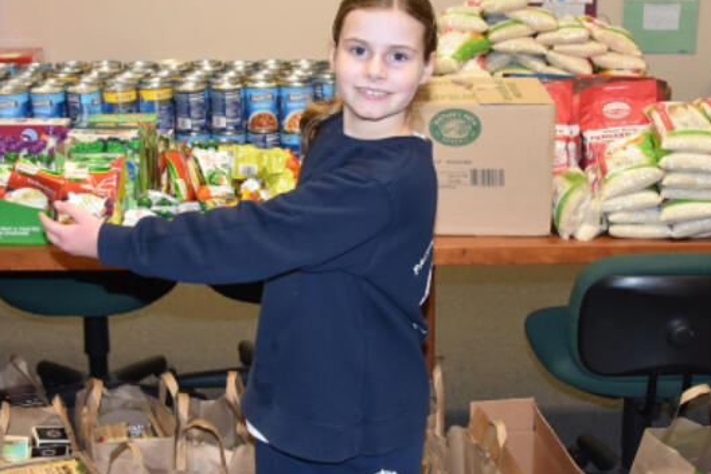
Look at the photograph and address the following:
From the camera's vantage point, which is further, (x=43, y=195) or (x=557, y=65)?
(x=557, y=65)

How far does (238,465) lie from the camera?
2.45 meters

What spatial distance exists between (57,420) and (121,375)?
1002 millimetres

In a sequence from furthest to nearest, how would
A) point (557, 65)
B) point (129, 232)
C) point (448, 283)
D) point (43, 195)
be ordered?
1. point (448, 283)
2. point (557, 65)
3. point (43, 195)
4. point (129, 232)

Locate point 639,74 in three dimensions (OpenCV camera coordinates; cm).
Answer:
(71, -41, 322)

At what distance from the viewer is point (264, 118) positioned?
3081 mm

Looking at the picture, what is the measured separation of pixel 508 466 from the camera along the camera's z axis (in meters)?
2.50

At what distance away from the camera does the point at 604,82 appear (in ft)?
10.4

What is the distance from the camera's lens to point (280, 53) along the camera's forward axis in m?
5.19

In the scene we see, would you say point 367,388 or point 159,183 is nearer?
point 367,388

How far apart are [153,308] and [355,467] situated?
2.65 m

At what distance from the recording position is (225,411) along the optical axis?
278cm

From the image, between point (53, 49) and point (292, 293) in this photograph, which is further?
point (53, 49)

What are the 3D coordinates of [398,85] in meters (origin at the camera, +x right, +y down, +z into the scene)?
(0.06, -0.21, 1.80)

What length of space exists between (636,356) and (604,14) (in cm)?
282

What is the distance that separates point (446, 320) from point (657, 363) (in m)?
1.84

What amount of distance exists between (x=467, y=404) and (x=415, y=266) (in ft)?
6.20

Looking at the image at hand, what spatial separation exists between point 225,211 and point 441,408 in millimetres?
1017

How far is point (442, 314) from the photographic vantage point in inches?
176

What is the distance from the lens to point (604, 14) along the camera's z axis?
5125mm

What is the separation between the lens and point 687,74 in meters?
5.23

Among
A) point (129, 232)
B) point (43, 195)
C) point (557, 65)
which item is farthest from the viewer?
point (557, 65)

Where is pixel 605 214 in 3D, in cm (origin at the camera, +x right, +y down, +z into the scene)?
(56, -5, 286)
